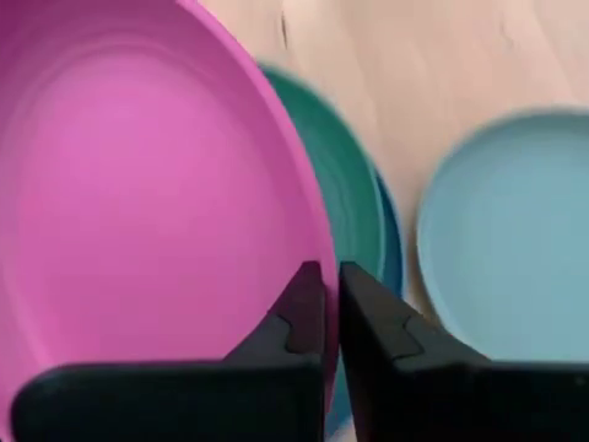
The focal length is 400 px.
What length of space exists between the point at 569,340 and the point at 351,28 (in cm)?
26.6

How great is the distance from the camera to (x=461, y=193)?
261mm

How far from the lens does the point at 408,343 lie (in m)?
0.063

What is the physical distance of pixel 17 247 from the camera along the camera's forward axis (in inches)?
6.33

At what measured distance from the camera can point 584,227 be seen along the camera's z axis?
0.804 ft

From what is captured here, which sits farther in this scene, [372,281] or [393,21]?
[393,21]

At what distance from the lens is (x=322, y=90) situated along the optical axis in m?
0.300

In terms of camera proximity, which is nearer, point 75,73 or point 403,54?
point 75,73

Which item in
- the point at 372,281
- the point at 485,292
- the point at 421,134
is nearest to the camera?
the point at 372,281

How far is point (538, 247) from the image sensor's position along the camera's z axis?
0.244 m

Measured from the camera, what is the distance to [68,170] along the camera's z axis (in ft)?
0.482

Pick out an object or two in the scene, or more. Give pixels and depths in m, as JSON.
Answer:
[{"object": "thin blue plate", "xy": [390, 251], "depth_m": 0.232}, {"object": "magenta plate", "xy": [113, 210], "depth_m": 0.140}, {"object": "green plate", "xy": [331, 172], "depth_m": 0.246}]

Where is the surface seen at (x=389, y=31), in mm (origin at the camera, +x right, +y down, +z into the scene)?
(75, -150, 312)

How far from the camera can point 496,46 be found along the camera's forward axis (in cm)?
29.6

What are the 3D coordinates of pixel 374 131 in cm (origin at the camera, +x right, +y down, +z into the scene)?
(5.7, -6.4, 28.4)

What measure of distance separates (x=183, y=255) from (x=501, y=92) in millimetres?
262

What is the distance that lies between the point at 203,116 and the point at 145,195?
0.035 m

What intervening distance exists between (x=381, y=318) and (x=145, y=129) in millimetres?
99
